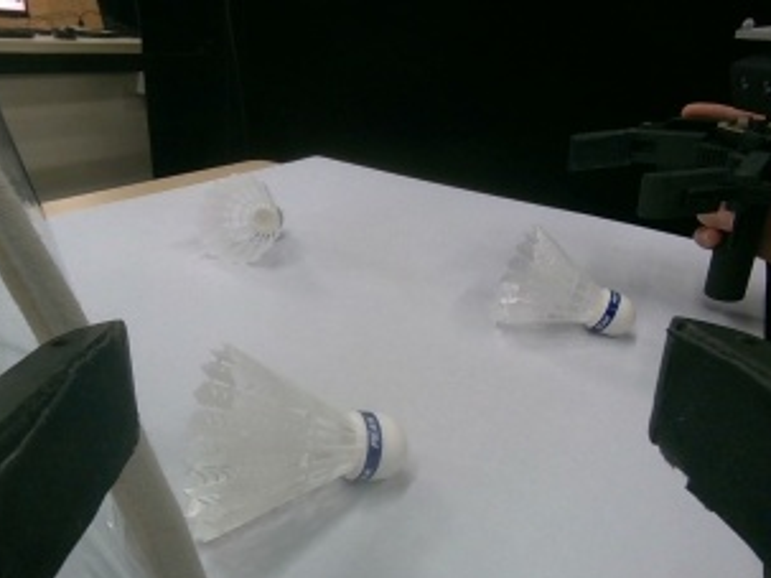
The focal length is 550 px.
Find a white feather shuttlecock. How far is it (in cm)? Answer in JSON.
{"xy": [240, 212], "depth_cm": 40.7}
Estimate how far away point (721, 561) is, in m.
0.192
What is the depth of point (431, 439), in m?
0.241
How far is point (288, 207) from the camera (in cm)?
52.0
